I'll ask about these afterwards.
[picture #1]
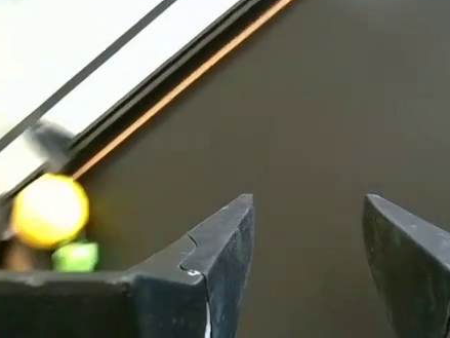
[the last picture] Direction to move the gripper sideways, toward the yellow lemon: left.
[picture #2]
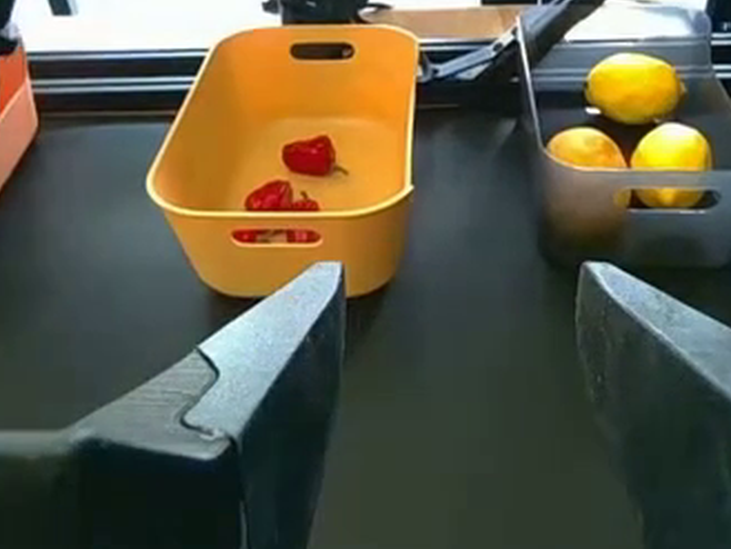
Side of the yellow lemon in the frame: right.
